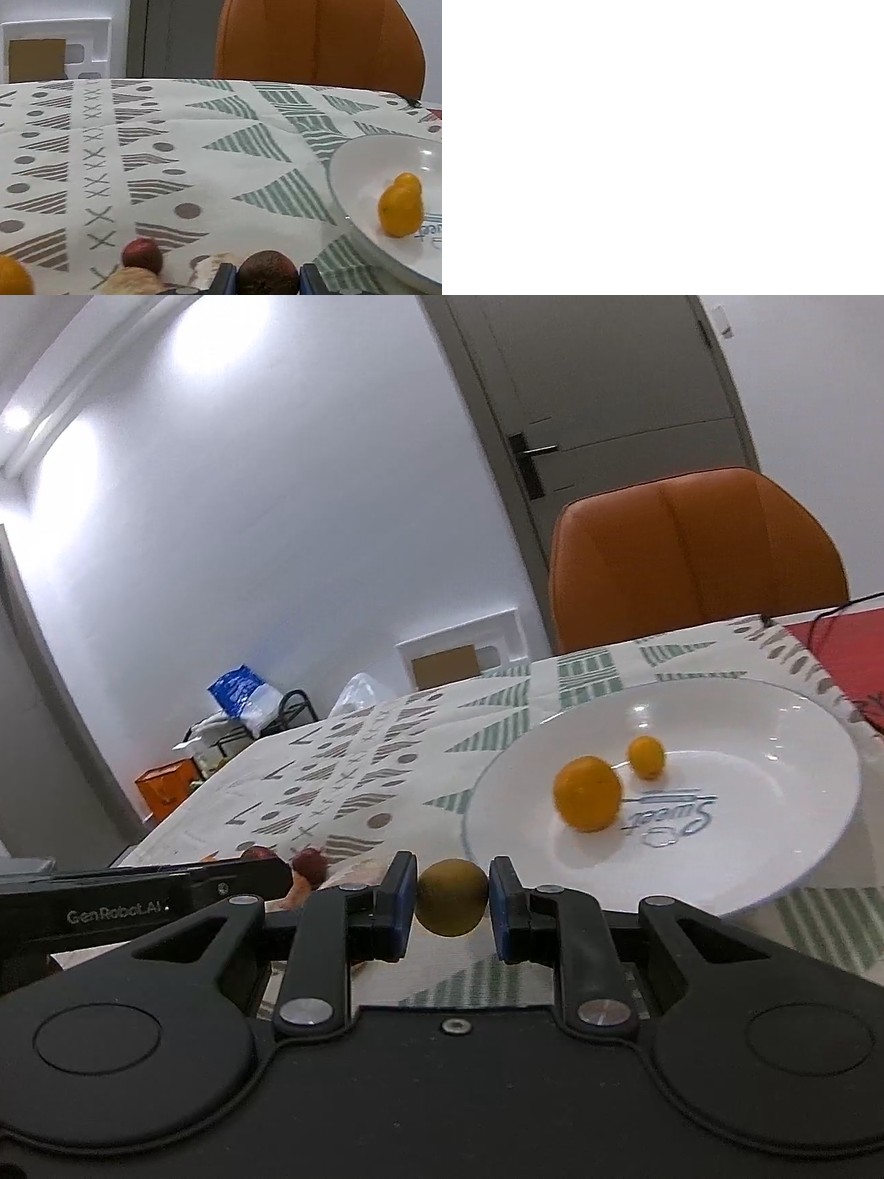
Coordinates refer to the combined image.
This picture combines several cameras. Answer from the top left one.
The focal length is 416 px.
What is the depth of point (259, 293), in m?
0.136
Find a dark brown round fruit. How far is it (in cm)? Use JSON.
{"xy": [269, 281], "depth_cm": 13.7}
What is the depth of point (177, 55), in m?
1.641
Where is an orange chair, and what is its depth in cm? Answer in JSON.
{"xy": [318, 26], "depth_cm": 80.7}
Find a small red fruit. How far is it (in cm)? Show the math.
Location: (141, 255)
Edges: (123, 248), (163, 259)
Size in the image = √((163 - 123)² + (259 - 248)²) = 41 px
Physical size ≈ 2.4 cm
Distance = focal length · physical size / size in the image = 416 · 2.4 / 41 = 24.4 cm
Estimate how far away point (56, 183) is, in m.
0.286
